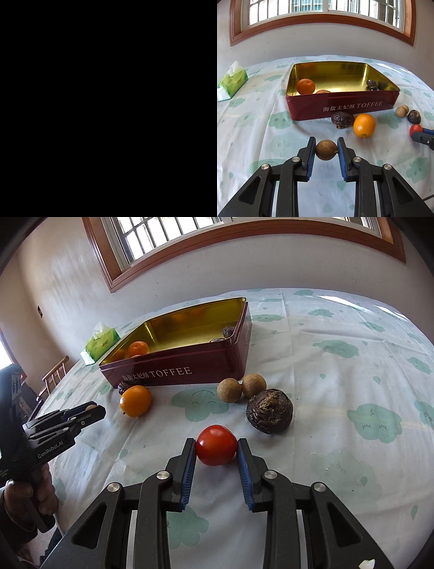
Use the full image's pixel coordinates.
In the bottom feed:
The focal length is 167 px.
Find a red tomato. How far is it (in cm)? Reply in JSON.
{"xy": [216, 445], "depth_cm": 10.6}
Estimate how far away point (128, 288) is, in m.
0.68
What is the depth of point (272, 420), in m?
0.12
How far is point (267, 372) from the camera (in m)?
0.18
